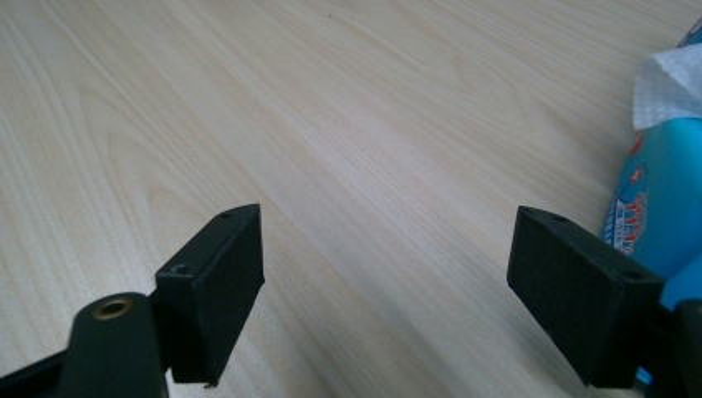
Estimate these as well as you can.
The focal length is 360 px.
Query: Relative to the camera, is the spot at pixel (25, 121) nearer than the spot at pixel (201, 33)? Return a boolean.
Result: True
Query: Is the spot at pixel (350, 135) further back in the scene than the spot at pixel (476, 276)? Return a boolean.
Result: True
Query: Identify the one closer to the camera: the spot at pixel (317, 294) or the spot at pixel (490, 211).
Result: The spot at pixel (317, 294) is closest.
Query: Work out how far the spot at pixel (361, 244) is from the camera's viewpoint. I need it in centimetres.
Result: Somewhere near 14.6 centimeters.
